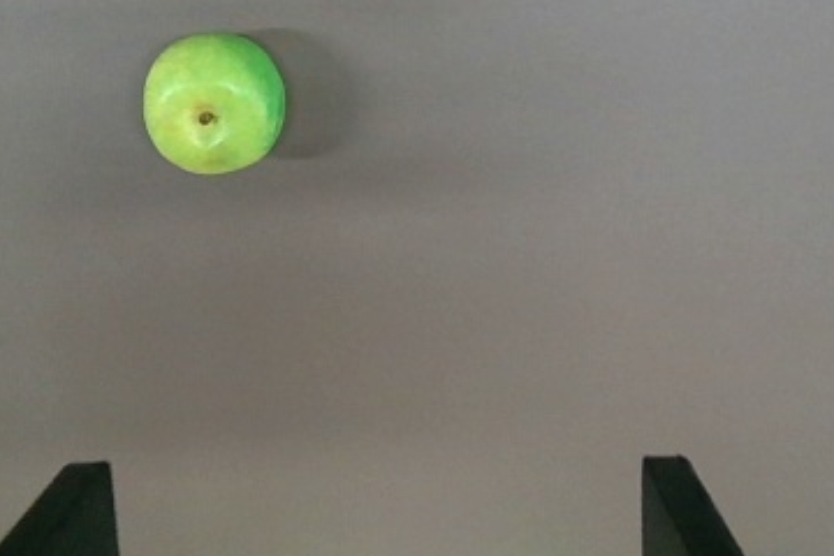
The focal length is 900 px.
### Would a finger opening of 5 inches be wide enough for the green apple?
Yes.

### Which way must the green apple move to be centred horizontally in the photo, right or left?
Right.

